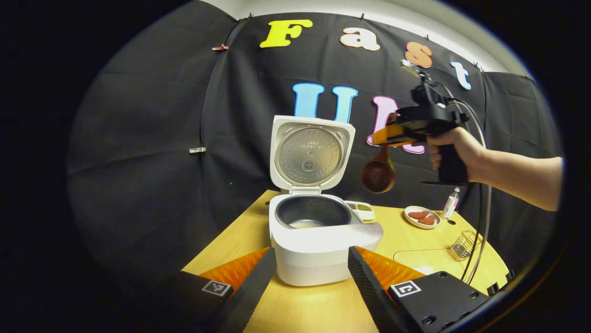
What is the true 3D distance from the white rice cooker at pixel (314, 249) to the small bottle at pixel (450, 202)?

roughly 0.827 meters

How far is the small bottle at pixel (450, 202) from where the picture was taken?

roughly 0.552 meters

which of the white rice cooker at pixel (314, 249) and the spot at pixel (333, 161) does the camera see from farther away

the spot at pixel (333, 161)

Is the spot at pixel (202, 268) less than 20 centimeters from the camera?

no

